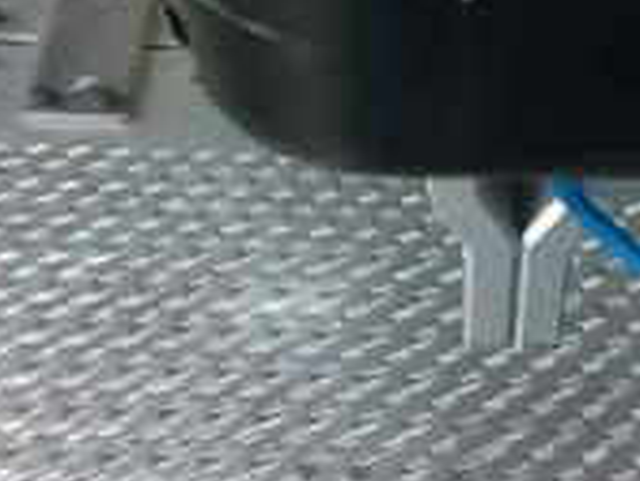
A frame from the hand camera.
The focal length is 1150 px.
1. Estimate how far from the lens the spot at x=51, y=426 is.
481 mm
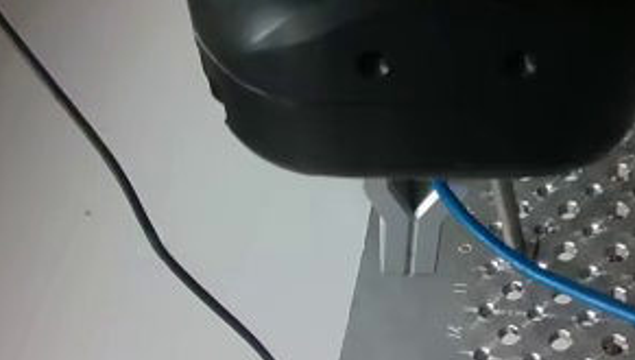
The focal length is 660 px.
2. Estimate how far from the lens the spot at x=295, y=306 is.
1015 mm
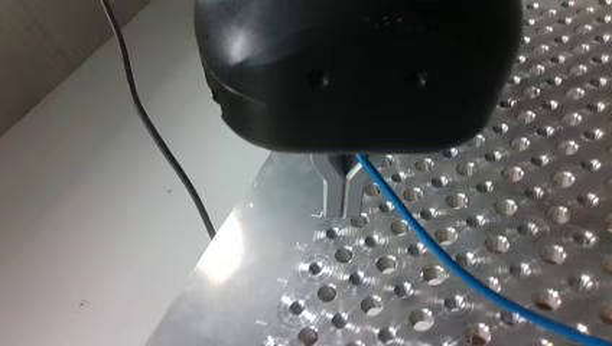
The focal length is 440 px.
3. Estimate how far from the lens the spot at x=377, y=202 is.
212 mm
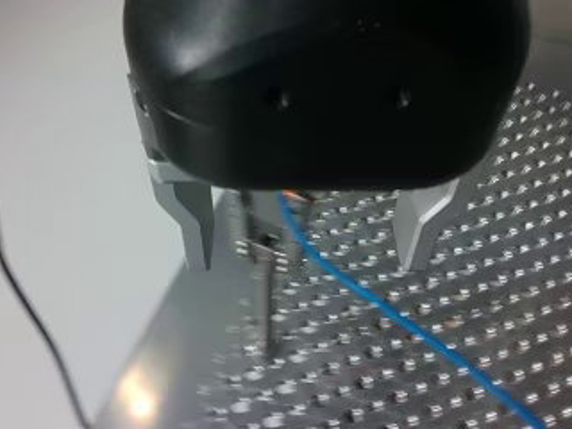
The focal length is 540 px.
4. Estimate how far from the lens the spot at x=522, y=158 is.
413 mm
